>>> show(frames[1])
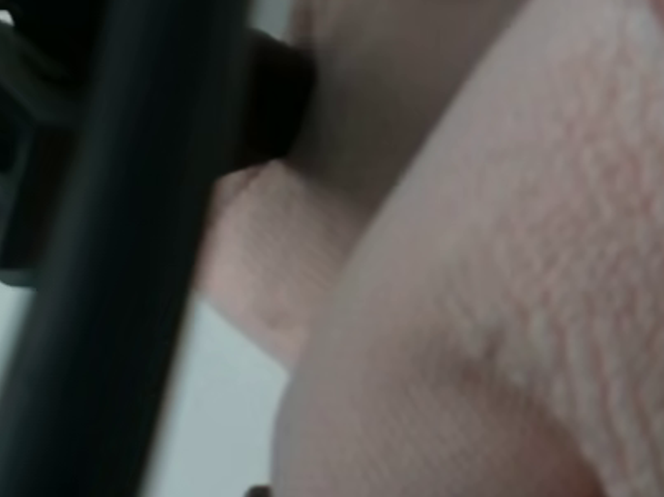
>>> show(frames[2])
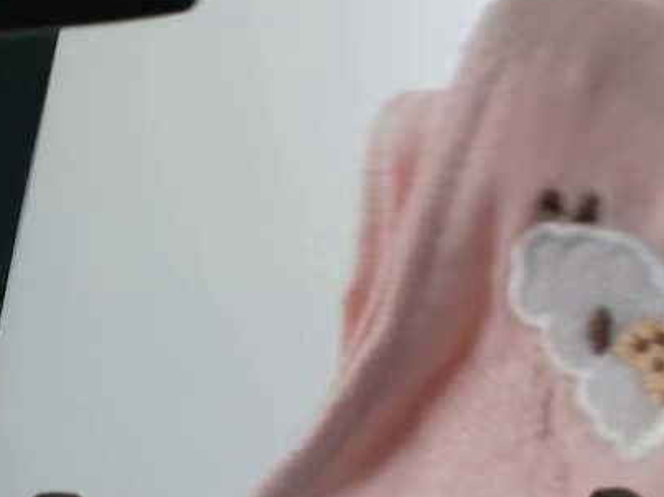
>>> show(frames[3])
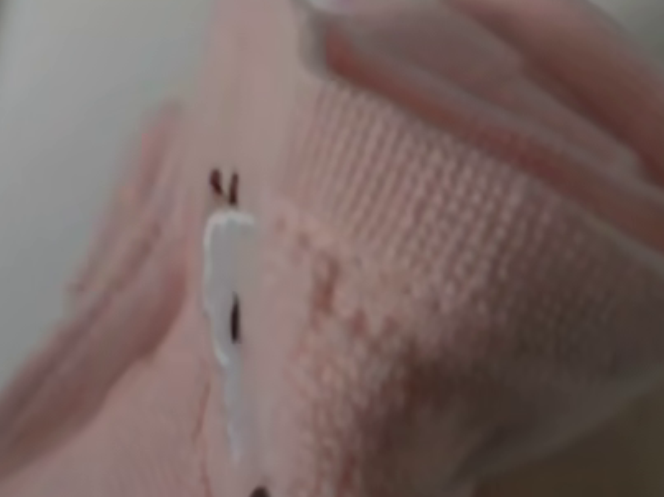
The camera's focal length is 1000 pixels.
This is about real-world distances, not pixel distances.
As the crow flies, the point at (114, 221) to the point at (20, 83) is 5 centimetres.
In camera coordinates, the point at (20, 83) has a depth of 27 centimetres.
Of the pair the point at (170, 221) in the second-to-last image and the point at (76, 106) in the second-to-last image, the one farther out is the point at (76, 106) in the second-to-last image.
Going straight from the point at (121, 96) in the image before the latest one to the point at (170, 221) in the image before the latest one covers 6 centimetres.
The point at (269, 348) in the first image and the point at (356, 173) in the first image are 4 centimetres apart.
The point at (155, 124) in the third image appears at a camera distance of 25 centimetres.
